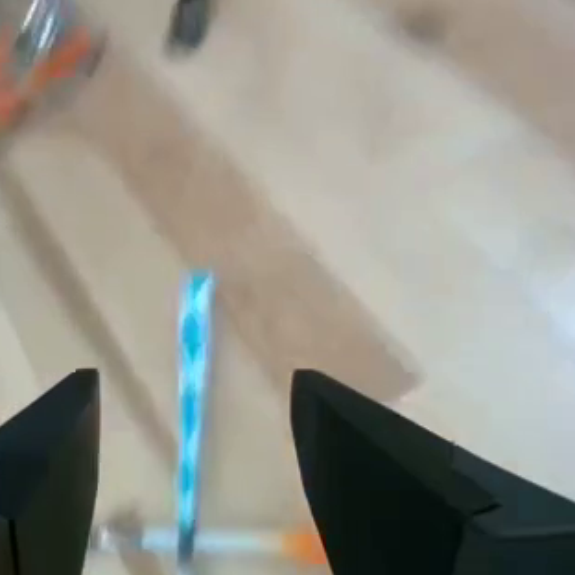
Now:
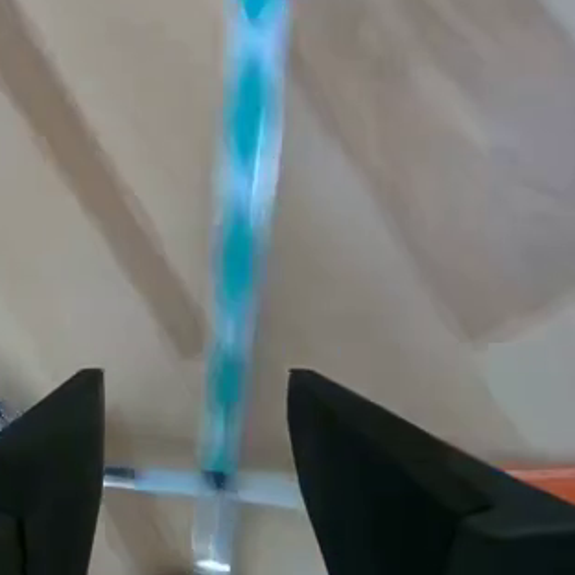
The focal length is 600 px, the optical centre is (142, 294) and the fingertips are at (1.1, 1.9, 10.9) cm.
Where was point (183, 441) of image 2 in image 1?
[168, 516]
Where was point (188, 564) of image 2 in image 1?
out of view
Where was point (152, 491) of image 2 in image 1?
[154, 549]
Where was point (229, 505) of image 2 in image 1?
[196, 555]
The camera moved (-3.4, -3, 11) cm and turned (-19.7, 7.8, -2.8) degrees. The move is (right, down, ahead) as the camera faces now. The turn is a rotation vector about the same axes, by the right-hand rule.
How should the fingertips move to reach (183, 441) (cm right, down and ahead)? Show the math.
Same point in image 1: (168, 516)
Lens distortion: small
Without the rotation = (168, 516) rotated by (19.7, -7.8, 2.8) degrees = (81, 300)
Parallax in y = 300 - 441 = -141 px
Pixels from centre = 300 - 294 = 6 px
Depth = (focal length * move down - pixels from centre * move ahead) / parallax = (600 * (-3) - 6 * 11) / (-141) = (-1800 - 66) / (-141) = -1866 / (-141) = 13.2 cm
Right of the camera = (x - centre x) * depth / focal length = (183 - 142) * 13.2 / 600 = 0.9 cm
Down from the camera = (y - centre y) * depth / focal length = (441 - 294) * 13.2 / 600 = 3.2 cm
From the fingertips = (right, down, depth) - fingertips = (0.9, 3.2, 13.2) - (1.1, 1.9, 10.9) = (-0.2, 1.3, 2.3) cm
Between the fingers? no
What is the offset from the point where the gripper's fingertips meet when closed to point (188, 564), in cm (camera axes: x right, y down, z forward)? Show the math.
Same point in image 1: out of view, so can't triangulate
Depth: about 13.4 cm
Right of the camera = (x - centre x) * depth / focal length = (188 - 142) * 13.4 / 600 = 1.0 cm
Down from the camera = (y - centre y) * depth / focal length = (564 - 294) * 13.4 / 600 = 6.0 cm
From the fingertips = (right, down, depth) - fingertips = (1.0, 6.0, 13.4) - (1.1, 1.9, 10.9) = (-0.1, 4.1, 2.5) cm
Between the fingers? no
